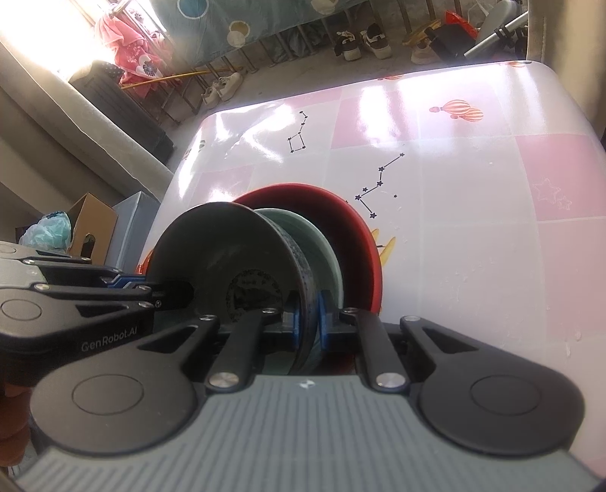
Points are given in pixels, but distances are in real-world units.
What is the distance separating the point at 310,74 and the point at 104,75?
3.939ft

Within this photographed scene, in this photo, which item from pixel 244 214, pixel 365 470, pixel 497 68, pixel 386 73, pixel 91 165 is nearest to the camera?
pixel 365 470

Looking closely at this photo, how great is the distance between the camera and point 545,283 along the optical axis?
163 mm

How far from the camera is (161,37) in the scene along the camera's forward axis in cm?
154.1

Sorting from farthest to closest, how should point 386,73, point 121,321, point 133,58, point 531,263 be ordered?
point 133,58
point 386,73
point 531,263
point 121,321

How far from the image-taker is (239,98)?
5.229 ft

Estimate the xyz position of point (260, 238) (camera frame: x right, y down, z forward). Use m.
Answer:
(-0.030, 0.003, 0.168)

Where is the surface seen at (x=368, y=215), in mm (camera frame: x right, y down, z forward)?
(54, -17, 258)

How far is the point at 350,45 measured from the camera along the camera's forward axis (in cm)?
124.4

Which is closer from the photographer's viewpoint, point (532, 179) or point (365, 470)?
point (365, 470)

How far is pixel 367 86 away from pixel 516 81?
20.5 cm

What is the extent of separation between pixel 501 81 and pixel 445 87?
79 millimetres

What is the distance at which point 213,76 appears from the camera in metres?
1.799

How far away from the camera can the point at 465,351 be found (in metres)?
0.066

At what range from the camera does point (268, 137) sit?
373mm

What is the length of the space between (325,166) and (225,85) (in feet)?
5.638

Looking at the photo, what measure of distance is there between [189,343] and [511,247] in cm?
23.2

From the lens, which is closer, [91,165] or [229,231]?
[229,231]

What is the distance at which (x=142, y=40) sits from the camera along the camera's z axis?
4.842ft

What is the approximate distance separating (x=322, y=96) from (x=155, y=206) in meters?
0.581

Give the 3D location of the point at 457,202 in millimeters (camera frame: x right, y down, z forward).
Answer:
(130, -28, 224)

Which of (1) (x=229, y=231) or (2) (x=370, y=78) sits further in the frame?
(2) (x=370, y=78)

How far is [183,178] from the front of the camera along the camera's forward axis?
42.4cm
